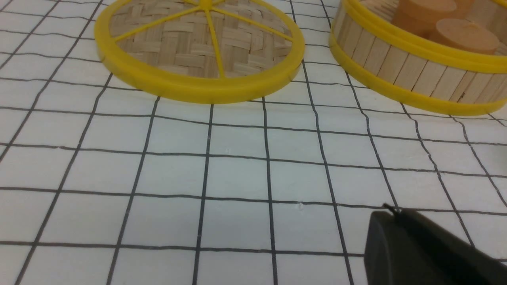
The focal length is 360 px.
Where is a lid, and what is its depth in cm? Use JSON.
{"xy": [200, 44], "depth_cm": 36.0}
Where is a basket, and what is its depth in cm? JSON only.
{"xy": [396, 59], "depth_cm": 35.9}
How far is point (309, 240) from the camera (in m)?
0.250
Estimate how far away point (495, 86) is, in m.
0.357
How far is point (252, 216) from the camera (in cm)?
25.7
